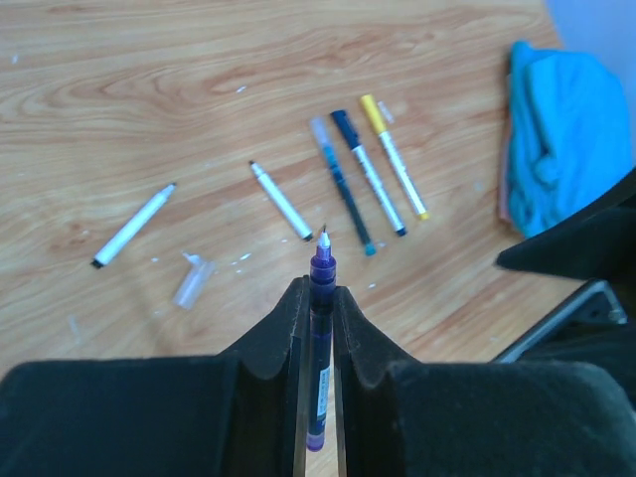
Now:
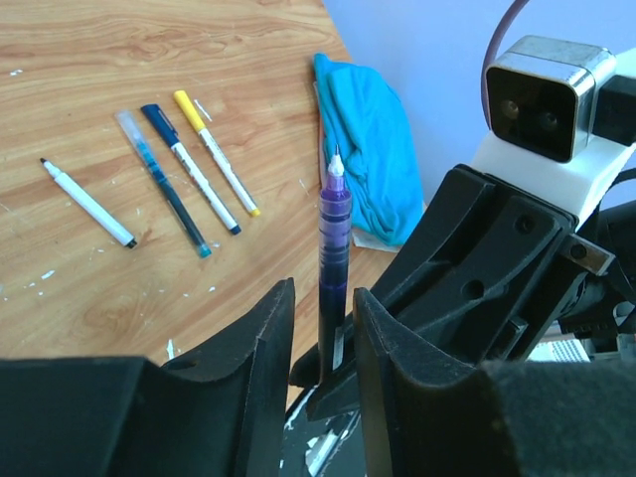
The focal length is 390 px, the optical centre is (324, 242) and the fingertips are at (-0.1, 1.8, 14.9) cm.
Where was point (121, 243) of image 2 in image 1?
[300, 236]
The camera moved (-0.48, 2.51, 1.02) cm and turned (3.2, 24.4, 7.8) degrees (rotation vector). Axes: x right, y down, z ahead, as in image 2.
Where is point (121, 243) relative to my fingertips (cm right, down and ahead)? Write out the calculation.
In image 1: (300, 236)
Lens distortion: small
Without the rotation = (300, 236) rotated by (-3.2, -24.4, -7.8) degrees = (119, 275)
Disparity in y = 275 - 243 = 32 px
Pixels from centre = 275 - 242 = 33 px
Depth = (focal length * move down - pixels from centre * move ahead) / disparity = (390 * 2.51 - 33 * 1.02) / 32 = (978.9 - 33.66) / 32 = 945.24 / 32 = 29.5 cm
Right of the camera = (x - centre x) * depth / focal length = (121 - 324) * 29.5 / 390 = -15.4 cm
Down from the camera = (y - centre y) * depth / focal length = (243 - 242) * 29.5 / 390 = 0.1 cm
Offset = (right, down, depth) - fingertips = (-15.4, 0.1, 29.5) - (-0.1, 1.8, 14.9) = (-15.3, -1.7, 14.6) cm
Would the fingertips close on that exact spot? no
